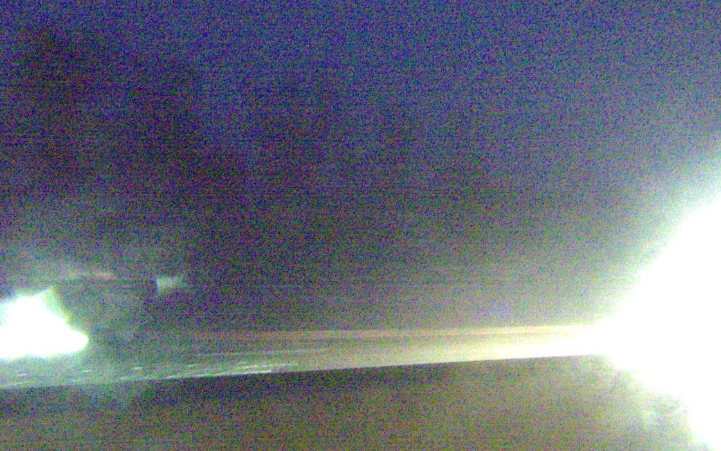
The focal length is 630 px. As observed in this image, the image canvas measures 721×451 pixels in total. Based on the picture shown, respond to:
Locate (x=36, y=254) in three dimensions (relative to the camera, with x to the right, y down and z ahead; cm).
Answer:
(-2203, 186, 4191)

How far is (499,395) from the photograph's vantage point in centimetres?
418

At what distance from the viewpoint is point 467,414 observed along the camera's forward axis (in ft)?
12.9

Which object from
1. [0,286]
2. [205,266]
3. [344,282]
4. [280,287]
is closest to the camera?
[280,287]

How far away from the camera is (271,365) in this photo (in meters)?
5.20

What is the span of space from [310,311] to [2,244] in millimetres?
35937

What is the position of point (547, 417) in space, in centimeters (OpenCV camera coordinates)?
(129, 128, 437)

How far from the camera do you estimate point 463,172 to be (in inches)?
2743

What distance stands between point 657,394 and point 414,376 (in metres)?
2.15

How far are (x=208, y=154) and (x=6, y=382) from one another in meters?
47.1

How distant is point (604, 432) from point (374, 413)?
2.09m

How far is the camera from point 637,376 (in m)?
5.05

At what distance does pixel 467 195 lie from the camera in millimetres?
69908

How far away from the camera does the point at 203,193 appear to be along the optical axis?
48108 mm

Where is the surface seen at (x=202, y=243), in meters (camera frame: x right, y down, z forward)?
(-12.33, 1.34, 48.81)

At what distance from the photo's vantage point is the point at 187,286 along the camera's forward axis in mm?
48562

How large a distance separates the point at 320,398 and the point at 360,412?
0.27 meters

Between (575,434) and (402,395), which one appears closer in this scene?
(402,395)

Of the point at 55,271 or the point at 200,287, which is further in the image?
the point at 200,287

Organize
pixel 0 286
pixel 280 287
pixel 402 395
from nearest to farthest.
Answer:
pixel 402 395, pixel 280 287, pixel 0 286

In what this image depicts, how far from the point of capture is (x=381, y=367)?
5.00 meters

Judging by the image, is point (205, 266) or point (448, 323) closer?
point (448, 323)

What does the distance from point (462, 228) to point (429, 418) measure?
67.2 metres
